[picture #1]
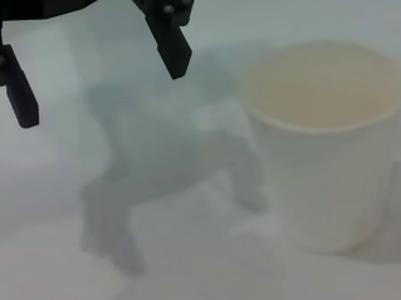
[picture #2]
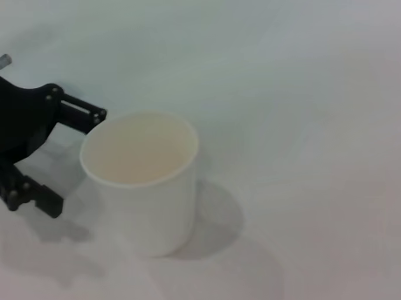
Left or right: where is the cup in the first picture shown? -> right
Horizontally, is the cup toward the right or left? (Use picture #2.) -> left
